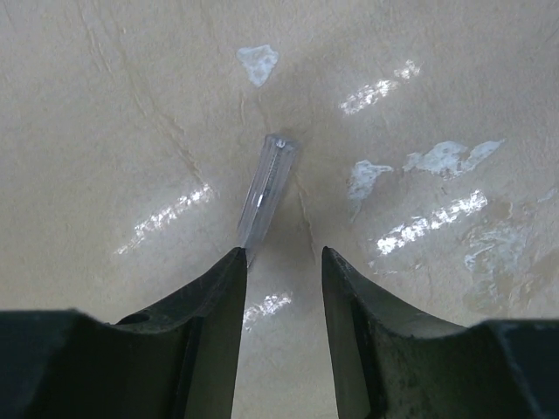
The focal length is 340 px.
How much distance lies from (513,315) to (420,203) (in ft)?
0.247

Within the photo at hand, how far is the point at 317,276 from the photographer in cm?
16.9

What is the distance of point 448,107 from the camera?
0.487 feet

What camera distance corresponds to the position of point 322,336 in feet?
0.579

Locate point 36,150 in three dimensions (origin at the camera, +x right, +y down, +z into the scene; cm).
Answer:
(-12.0, -3.1, 16.3)

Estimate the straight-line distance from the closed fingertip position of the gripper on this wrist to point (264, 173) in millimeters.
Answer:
39

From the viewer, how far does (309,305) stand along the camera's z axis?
17.3 centimetres

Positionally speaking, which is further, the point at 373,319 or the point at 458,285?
the point at 458,285

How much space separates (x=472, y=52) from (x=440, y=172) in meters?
0.051

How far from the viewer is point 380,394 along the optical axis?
0.064 meters

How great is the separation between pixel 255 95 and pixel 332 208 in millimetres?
62

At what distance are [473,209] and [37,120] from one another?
208 millimetres

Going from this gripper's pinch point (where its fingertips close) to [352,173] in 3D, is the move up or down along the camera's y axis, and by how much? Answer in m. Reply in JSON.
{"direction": "up", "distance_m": 0.037}

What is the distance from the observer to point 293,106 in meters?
0.152

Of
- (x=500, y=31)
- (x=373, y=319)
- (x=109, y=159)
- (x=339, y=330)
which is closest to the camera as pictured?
(x=373, y=319)

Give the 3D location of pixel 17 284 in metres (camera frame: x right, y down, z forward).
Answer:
(-0.142, 0.037, 0.180)

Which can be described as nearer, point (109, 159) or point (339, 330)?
point (339, 330)

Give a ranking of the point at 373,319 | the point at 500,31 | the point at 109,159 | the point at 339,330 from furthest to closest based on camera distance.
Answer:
the point at 109,159
the point at 500,31
the point at 339,330
the point at 373,319

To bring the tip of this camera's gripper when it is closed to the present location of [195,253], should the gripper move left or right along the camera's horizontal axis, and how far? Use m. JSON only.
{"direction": "left", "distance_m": 0.044}

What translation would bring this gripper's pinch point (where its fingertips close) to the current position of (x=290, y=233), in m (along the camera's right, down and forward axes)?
(0.003, -0.009, 0.016)

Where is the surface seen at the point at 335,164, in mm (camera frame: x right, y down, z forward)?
(22, -23, 157)

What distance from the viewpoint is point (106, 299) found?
0.179m

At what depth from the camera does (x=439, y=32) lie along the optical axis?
0.142m

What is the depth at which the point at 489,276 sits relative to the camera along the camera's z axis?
6.47 inches

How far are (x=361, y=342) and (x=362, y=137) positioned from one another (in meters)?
0.104

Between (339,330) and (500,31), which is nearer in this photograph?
(339,330)

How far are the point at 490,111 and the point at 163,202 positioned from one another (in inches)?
6.06
